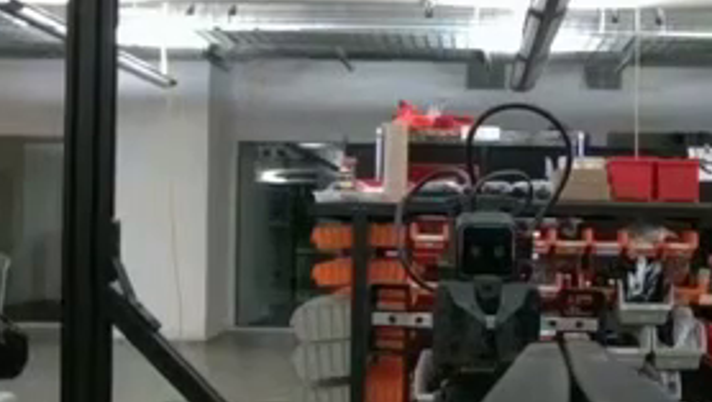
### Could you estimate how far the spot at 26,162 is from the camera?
207.1 in from the camera.

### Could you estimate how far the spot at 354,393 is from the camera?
109.5 in from the camera.

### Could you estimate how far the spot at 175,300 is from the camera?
197.9 in from the camera.

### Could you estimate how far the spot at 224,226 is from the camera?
200.9 in from the camera.

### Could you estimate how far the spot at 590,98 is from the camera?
186.7 in from the camera.

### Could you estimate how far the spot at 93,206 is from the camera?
30.2 in from the camera.

